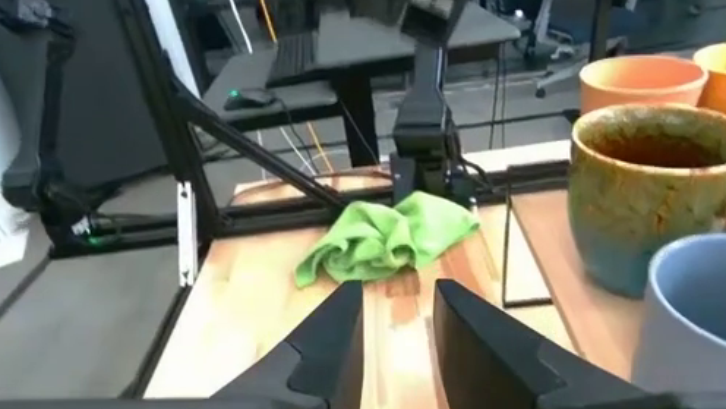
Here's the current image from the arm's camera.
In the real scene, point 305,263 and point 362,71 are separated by 0.641 meters, point to point.
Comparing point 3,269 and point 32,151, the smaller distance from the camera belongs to point 32,151.
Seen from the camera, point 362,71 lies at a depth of 1.173 meters.
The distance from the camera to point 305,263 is 0.688 meters.
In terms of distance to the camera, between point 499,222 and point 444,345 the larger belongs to point 499,222.
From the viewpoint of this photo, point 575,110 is 3.145 meters away.
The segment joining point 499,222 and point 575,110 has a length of 2.765 meters.
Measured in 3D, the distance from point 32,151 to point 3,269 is 2.906 meters.
